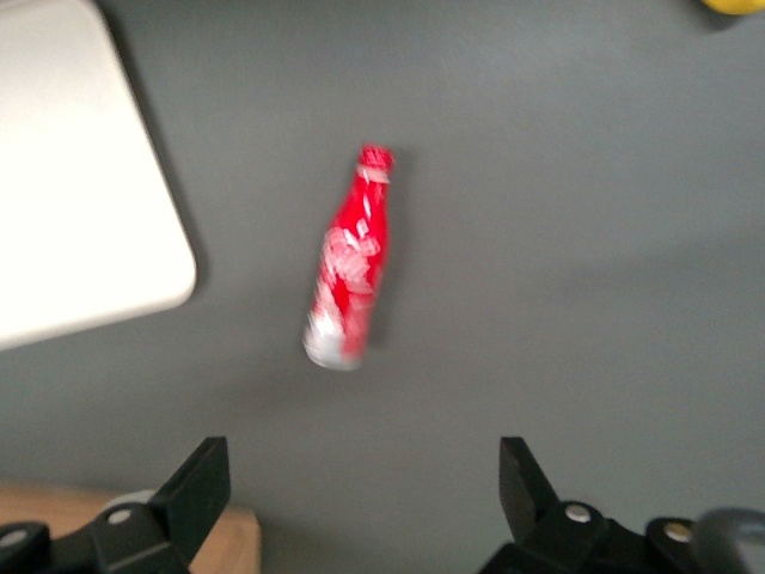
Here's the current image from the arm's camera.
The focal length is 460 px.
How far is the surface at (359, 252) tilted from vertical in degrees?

83

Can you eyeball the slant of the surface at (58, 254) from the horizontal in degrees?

0

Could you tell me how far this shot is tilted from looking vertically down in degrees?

17

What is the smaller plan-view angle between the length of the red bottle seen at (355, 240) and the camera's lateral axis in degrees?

76

